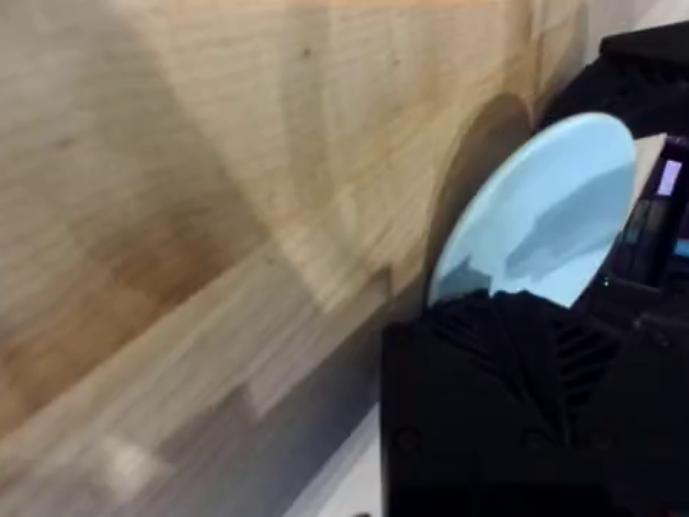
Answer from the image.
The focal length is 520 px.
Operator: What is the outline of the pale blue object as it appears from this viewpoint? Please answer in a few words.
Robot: A tilted, partly hidden oval.
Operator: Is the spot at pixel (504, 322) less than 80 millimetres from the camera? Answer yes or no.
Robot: No
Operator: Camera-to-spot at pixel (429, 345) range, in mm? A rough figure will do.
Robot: Estimated at 156 millimetres.
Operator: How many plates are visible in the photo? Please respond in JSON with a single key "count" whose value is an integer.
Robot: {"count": 1}
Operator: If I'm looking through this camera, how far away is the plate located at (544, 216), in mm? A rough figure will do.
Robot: Looks like 194 millimetres.
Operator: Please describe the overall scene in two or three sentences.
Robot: The photo shows a light wooden surface with visible grain and several shadows across it. On the right, a pale blue plate is partly hidden behind a dark, ridged gripper. The image is somewhat blurry, and other dark items are visible near the right edge.
